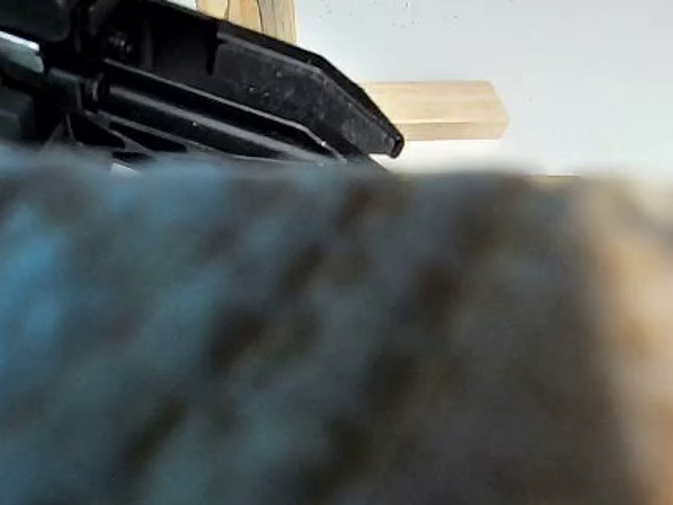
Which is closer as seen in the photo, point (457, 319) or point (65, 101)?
point (457, 319)

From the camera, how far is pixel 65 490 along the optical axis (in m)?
0.045

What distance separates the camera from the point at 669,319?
76 millimetres

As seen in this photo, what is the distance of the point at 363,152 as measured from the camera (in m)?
0.134

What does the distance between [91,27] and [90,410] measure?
96 mm

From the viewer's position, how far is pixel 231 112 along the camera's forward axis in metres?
0.119

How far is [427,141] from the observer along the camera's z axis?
0.995 ft

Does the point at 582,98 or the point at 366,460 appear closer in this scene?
the point at 366,460

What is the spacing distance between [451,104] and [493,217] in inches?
9.67

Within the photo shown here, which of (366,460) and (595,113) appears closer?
(366,460)

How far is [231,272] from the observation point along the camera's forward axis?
0.064 m

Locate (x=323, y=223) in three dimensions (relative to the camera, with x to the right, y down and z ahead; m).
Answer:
(-0.002, -0.004, 0.071)

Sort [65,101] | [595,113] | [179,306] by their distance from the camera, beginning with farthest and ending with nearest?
1. [595,113]
2. [65,101]
3. [179,306]

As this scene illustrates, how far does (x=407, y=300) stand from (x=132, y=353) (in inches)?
1.67

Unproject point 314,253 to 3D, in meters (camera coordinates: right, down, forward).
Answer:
(-0.003, 0.000, 0.068)

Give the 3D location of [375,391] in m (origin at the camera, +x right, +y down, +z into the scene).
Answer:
(0.006, 0.021, 0.073)

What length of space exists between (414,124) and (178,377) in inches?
10.32

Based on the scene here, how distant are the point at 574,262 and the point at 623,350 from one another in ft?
0.046

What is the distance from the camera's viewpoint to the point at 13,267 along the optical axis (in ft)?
0.278

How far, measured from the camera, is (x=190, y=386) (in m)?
0.062

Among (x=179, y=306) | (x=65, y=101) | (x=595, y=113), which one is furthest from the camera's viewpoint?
(x=595, y=113)

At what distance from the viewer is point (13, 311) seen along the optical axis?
7.4cm

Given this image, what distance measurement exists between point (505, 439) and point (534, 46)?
0.354 metres
